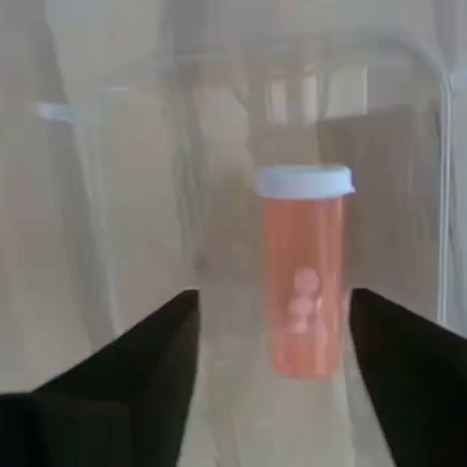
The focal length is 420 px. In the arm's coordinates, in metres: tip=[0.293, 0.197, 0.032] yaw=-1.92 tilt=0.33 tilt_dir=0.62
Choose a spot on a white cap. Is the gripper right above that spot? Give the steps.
White cap: pixel (305, 182)
Going straight down, the gripper lands at: (294, 281)
Error right in the image ≈ 0.004 m
Error up in the image ≈ 0.031 m
Image right, in the arm's axes = (cos(yaw), sin(yaw)) = (cos(-1.92), sin(-1.92)) = (-0.342, -0.940)
Image up, in the arm's axes = (-sin(yaw), cos(yaw)) = (0.940, -0.342)
Move = error right * image right + error up * image up = 0.004 * (-0.342, -0.940) + 0.031 * (0.940, -0.342) = (0.028, -0.014) m
Target = tip + move = (0.293, 0.197) + (0.028, -0.014) = (0.321, 0.183) m
Distance to move = sqrt(0.028^2 + (-0.014)^2) = 0.031 m
Lined up (within 0.02 m)? 0.031 >= 0.02, so no
